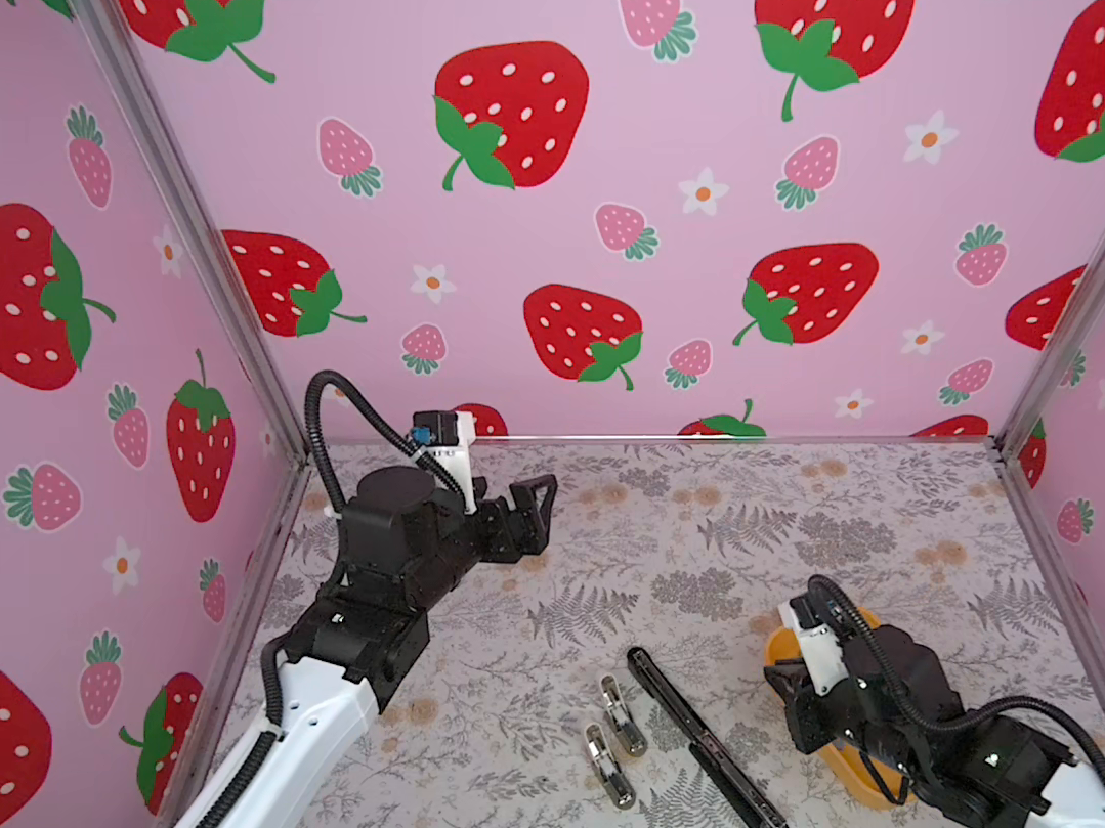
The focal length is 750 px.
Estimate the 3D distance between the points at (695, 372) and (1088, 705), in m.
0.704
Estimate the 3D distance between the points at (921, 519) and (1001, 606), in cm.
17.0
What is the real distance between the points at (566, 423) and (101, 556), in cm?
67.2
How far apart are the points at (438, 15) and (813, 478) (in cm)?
80.0
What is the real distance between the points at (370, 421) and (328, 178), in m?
0.498
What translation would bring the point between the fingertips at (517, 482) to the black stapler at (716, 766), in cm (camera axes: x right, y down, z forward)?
21.7, 32.6, 11.6
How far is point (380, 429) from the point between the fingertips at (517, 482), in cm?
17.7
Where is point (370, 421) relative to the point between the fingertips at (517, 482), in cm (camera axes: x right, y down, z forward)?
-9.9, -4.3, -15.2
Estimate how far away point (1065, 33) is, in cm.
81.9
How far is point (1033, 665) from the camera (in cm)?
98.6
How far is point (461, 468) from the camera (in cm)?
65.7
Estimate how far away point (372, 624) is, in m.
0.543
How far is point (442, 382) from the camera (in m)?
1.179
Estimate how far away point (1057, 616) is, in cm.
103.6
